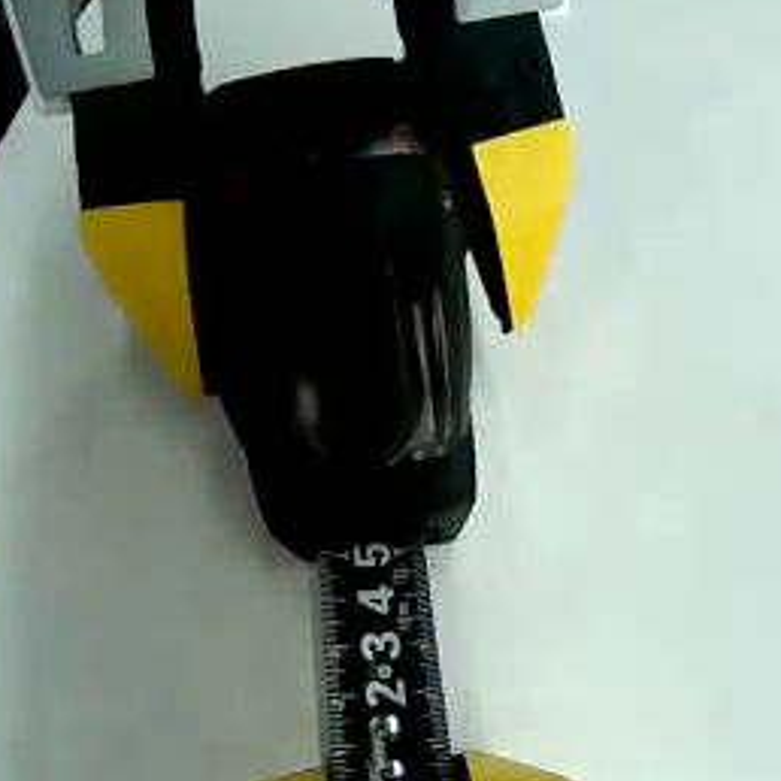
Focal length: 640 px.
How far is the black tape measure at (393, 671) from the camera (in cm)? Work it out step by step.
Physical size ≈ 2.2 cm
Edges: (322, 677), (437, 668)
Size in the image = √((437 - 322)² + (677 - 668)²) = 115 px
Depth = focal length · physical size / size in the image = 640 · 2.2 / 115 = 12.2 cm
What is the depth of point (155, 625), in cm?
14.2
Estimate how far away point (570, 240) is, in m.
0.181
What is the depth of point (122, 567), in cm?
14.9
